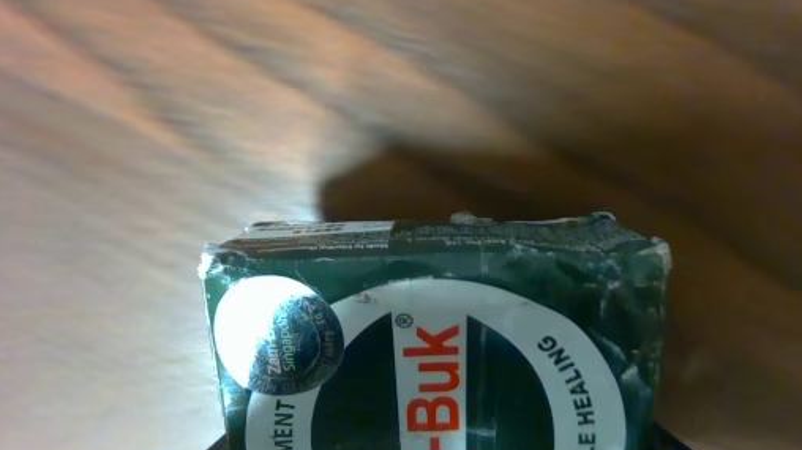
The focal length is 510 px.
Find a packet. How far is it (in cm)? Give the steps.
Position in the image: (438, 349)
Edges: (220, 384), (657, 384)
Size in pixels = 657 - 220 = 437 px
True size: about 6.1 cm
Distance = focal length * true size / size in pixels = 510 * 6.1 / 437 = 7.1 cm
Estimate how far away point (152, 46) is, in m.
0.098
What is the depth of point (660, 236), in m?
0.087
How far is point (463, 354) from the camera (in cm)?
6.9
